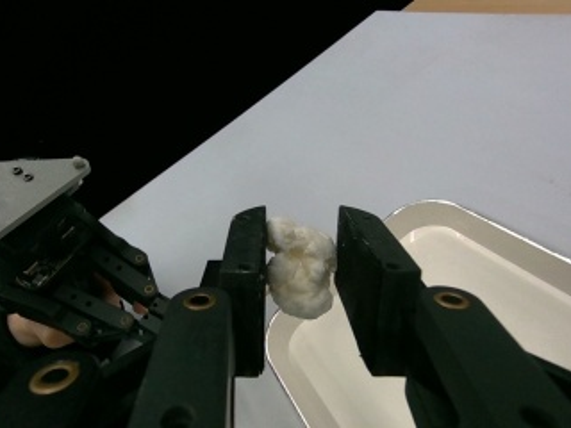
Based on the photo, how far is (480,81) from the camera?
0.343 metres

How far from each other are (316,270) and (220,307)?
3.1cm

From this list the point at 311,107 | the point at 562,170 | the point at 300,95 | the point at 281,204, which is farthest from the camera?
the point at 300,95

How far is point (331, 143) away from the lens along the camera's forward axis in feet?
1.266

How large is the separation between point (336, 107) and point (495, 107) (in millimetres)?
164

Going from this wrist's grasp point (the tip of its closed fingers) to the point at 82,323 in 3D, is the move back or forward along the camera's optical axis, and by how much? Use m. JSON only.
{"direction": "forward", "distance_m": 0.090}

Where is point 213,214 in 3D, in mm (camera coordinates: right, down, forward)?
(-74, 1, 394)

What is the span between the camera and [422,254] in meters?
0.246

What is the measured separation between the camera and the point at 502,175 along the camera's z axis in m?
0.263

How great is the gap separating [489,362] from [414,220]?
0.217m

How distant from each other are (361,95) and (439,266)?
9.76 inches

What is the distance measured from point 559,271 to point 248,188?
27.3 cm

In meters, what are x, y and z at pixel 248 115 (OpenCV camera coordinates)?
(-0.050, -0.136, 0.529)

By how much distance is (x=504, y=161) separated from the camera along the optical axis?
0.887 feet

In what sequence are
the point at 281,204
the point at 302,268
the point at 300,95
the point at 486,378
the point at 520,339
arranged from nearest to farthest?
the point at 486,378 < the point at 302,268 < the point at 520,339 < the point at 281,204 < the point at 300,95

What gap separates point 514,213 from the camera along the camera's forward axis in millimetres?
239

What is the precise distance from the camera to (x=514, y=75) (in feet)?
1.074

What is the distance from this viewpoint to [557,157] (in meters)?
0.253

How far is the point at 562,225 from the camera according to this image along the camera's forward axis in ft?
0.721

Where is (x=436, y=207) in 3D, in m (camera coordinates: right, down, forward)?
(0.095, -0.004, 0.250)

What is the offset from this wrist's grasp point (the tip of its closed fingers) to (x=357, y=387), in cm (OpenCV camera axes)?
(3.4, 8.6, 9.4)

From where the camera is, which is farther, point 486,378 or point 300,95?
point 300,95

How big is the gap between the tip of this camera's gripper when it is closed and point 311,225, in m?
0.204

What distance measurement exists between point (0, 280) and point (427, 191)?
0.267 metres

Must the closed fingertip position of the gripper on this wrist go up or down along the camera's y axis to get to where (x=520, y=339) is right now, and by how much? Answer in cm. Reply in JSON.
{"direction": "down", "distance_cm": 5.4}

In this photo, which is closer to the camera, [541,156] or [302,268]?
[302,268]
